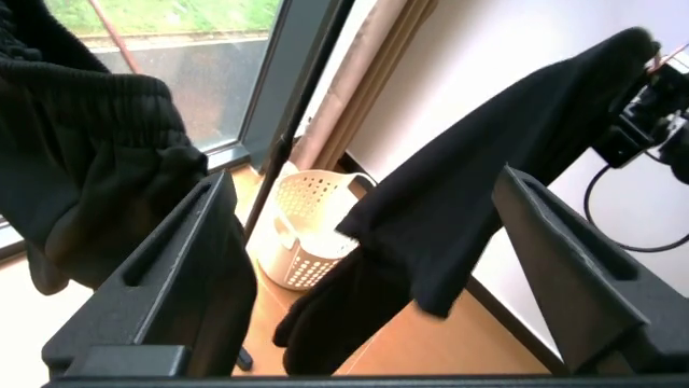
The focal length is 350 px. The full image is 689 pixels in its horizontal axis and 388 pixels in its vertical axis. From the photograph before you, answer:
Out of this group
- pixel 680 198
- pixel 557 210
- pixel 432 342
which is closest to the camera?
pixel 557 210

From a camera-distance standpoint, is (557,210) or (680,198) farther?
(680,198)

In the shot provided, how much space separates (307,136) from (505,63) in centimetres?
83.4

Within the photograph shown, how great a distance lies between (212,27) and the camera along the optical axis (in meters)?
1.037

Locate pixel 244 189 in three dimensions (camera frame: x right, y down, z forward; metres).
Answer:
(-0.421, -0.026, 1.510)

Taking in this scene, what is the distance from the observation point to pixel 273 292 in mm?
1305

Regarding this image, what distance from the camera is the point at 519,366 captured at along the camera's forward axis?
1527mm

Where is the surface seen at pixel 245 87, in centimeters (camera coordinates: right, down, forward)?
(-37.5, -41.7, 135.6)

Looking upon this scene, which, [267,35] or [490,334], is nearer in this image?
[267,35]

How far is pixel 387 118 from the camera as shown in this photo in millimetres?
1624

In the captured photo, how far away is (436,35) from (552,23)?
39.6 centimetres

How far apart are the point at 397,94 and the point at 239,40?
70.8cm

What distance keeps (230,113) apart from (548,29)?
1.189m

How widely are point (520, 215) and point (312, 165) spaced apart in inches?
60.72

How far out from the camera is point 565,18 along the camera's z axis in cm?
111.8

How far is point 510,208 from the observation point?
14.1 cm

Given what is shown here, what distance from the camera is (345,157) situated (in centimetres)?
183.7

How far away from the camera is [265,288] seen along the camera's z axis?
1295mm

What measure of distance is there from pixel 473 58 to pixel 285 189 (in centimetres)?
86.2

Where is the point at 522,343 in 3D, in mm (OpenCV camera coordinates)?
(850, 699, 1632)

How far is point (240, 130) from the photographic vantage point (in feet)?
5.030

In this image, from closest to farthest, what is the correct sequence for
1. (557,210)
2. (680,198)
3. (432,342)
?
(557,210) < (680,198) < (432,342)

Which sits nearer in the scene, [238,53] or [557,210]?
[557,210]
